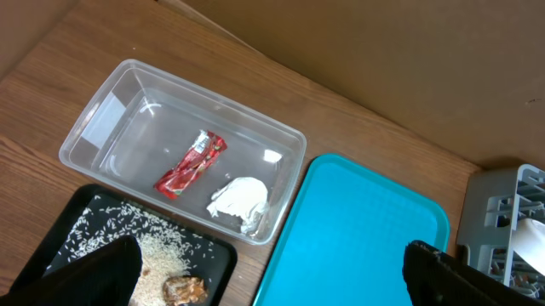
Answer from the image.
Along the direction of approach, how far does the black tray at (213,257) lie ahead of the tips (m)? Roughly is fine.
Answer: The black tray at (213,257) is 0.27 metres ahead.
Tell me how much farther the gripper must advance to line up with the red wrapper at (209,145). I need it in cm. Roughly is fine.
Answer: Around 36 centimetres forward.
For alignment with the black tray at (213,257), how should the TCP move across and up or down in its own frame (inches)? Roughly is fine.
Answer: Go 4 inches left and 11 inches down.
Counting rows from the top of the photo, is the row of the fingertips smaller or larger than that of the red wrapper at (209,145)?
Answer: The row number is larger for the fingertips.
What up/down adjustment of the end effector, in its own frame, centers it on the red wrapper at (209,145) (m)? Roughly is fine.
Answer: Move 0.13 metres down.
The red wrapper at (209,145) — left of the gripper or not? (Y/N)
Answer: Y
